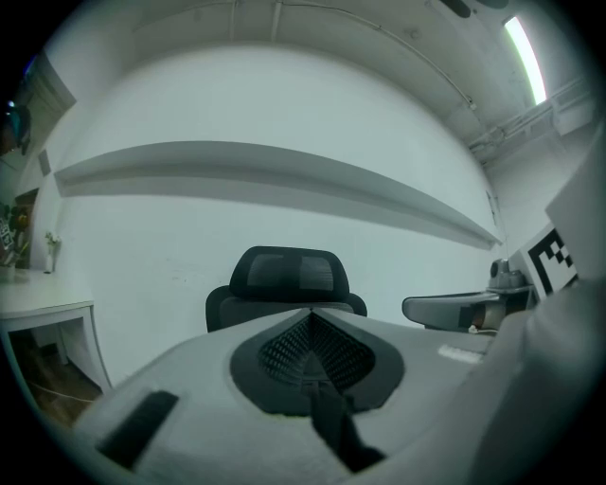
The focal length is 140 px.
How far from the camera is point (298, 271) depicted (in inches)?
18.88

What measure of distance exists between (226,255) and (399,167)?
0.85 m

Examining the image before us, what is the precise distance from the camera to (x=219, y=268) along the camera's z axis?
0.48 m

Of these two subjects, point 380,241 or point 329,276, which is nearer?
point 329,276

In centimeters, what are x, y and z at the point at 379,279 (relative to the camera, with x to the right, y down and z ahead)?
(34.7, 18.0, 61.2)

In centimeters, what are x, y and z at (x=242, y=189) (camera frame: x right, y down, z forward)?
(-25.7, -21.5, 54.8)

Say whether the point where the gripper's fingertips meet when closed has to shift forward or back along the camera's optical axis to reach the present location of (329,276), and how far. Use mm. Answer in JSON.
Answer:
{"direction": "forward", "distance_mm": 346}

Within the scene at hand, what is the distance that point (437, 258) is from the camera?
75.7 centimetres

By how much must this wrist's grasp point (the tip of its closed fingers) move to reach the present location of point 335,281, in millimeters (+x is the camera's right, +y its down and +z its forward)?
(91, 77, 335)

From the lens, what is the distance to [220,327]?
15.31 inches

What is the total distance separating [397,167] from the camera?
1.856 feet

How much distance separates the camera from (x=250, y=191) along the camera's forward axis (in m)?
0.55

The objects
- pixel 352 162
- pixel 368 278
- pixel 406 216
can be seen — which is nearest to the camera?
pixel 352 162

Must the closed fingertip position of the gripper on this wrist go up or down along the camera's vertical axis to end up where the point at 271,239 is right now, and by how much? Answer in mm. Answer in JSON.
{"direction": "up", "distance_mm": 62}

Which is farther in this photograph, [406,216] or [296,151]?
[406,216]

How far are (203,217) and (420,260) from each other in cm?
112.8

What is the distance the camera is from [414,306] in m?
0.14

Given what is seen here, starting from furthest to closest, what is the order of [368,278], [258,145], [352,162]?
[368,278] > [352,162] > [258,145]

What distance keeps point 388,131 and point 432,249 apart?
2.558 ft

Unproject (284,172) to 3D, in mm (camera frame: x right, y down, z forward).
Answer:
(-88, -298, 581)

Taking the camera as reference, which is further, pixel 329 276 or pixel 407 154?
pixel 407 154

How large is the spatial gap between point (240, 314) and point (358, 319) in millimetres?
457

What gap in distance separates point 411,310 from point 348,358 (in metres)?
0.13

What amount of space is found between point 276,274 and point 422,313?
405 mm

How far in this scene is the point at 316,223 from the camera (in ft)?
1.95

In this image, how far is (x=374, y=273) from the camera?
612 millimetres

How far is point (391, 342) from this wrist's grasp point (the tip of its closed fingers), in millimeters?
65
